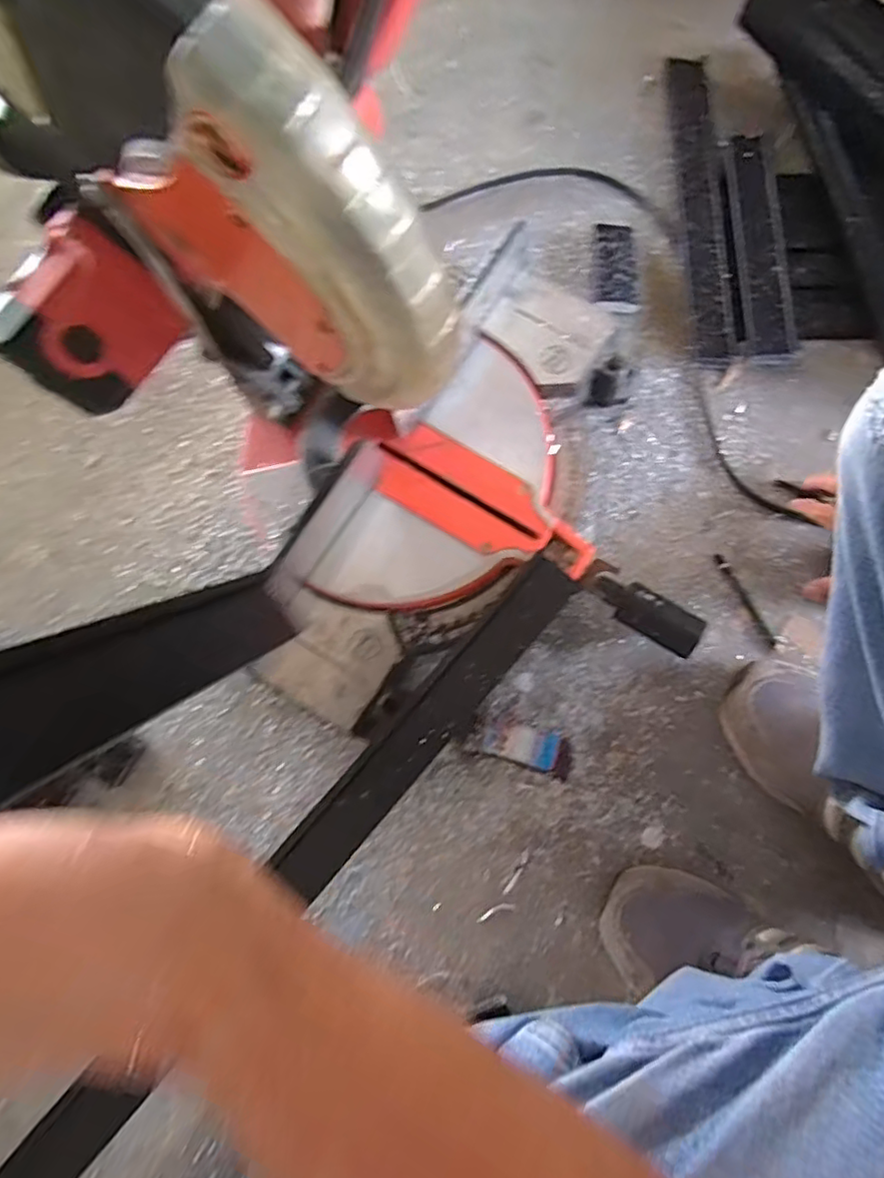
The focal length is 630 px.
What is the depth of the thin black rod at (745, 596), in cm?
60.2
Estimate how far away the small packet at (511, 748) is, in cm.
57.2
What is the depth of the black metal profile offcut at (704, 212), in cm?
69.3
